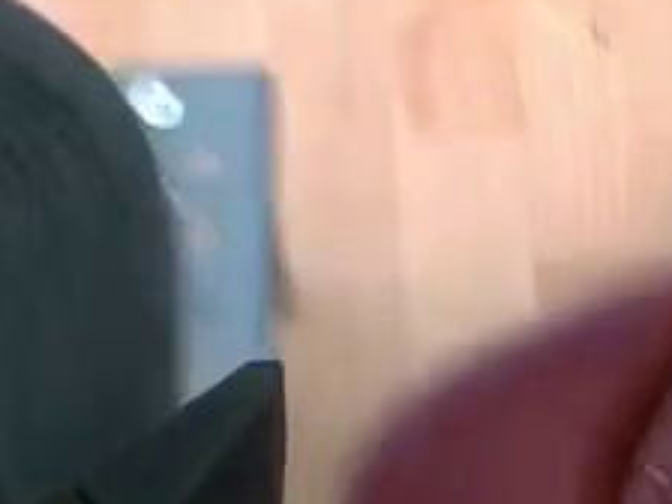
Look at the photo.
- depth check: pixel (622, 34) vs pixel (55, 187), which is farther
Answer in a sentence.
- That's pixel (622, 34).
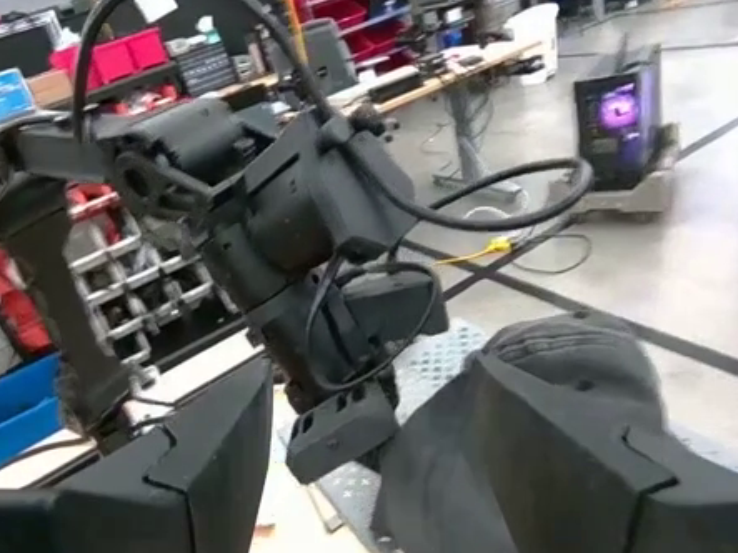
- depth check: pixel (592, 134) vs pixel (388, 428), which is farther
Answer in a sentence.
- That's pixel (592, 134).
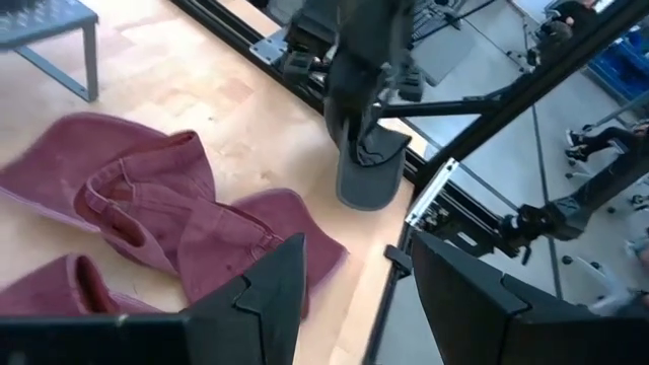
- depth check: pixel (547, 84) vs pixel (290, 136), which is farther
Answer in a sentence.
- That's pixel (290, 136).
